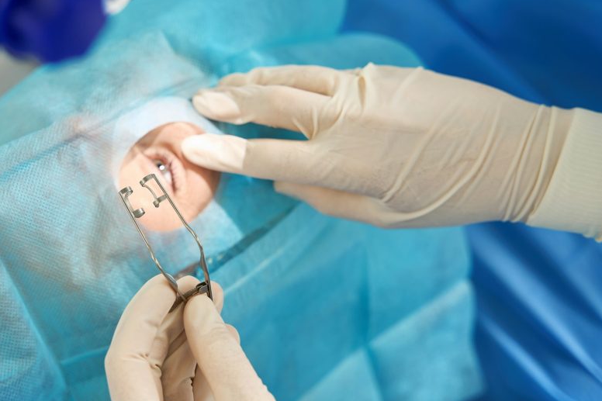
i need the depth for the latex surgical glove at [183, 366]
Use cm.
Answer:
Its depth is about 41.6 cm.
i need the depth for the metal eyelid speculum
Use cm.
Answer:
Its depth is about 39.5 cm.
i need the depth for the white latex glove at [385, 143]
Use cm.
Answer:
Its depth is about 44.6 cm.
